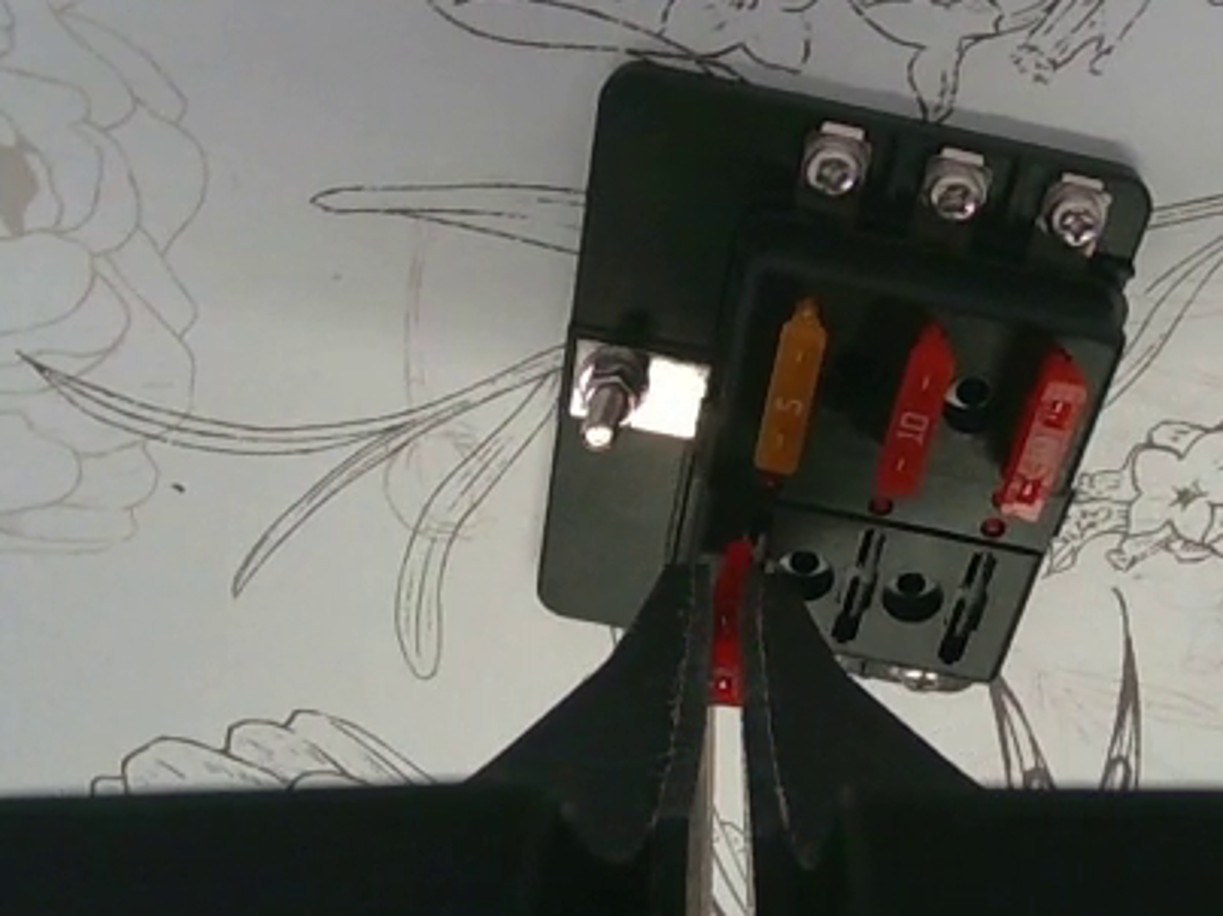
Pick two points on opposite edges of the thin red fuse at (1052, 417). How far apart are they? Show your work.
Physical size ≈ 2.1 cm
Opposite edges: (1018, 517), (1072, 359)
Size in pixels = √((1072 − 1018)² + (517 − 359)²) = 167 px
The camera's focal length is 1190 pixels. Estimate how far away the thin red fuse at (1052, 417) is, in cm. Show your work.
Distance = focal length × physical size / size in pixels = 1190 × 2.1 / 167 = 15.0 cm
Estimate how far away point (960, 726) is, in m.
0.198
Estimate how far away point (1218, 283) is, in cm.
15.7
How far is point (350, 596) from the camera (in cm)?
19.5
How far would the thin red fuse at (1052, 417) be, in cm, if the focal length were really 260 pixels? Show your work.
Distance = focal length × physical size / size in pixels = 260 × 2.1 / 167 = 3.3 cm
